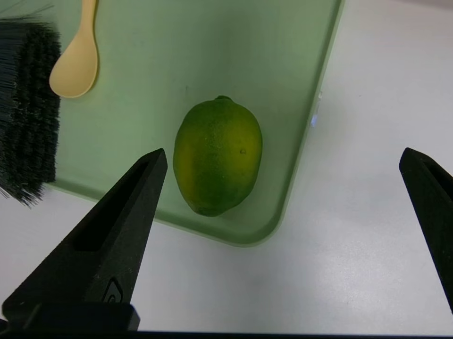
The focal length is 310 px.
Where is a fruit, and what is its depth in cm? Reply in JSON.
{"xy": [217, 155], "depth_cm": 19.4}
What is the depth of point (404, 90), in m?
0.241
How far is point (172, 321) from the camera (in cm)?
27.1
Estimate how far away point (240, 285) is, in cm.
26.2
